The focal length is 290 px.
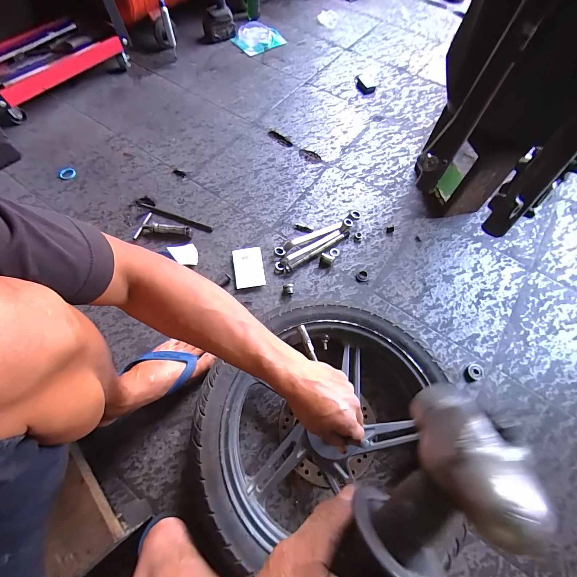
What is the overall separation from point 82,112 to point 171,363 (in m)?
0.936

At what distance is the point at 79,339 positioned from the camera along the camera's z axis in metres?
0.210

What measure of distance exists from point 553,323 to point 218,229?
827 millimetres

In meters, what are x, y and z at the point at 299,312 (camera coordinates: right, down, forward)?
(0.022, 0.047, 0.559)

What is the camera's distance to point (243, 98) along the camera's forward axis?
97.2 cm

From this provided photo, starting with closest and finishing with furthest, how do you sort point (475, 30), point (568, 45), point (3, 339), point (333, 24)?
1. point (3, 339)
2. point (568, 45)
3. point (475, 30)
4. point (333, 24)

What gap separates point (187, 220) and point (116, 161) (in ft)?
1.094

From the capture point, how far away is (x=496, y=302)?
2.207 feet

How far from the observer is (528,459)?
53.7 centimetres

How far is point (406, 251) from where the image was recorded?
2.384 ft

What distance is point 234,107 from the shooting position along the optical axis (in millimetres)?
951

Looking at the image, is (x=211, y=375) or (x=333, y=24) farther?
(x=333, y=24)

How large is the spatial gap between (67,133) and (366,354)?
1.109 metres

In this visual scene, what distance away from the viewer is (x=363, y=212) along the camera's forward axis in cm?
77.2

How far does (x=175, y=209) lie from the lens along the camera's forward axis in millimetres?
768

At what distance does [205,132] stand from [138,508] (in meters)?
0.956

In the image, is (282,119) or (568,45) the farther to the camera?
(282,119)

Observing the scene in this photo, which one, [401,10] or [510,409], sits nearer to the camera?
[510,409]

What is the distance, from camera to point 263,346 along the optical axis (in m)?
0.354

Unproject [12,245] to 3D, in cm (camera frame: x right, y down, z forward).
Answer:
(-20.3, -3.2, 21.0)

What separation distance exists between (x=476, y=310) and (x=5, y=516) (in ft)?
2.717

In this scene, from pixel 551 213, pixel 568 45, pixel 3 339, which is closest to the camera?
pixel 3 339

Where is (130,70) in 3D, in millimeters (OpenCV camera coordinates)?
(-572, -788, 1031)
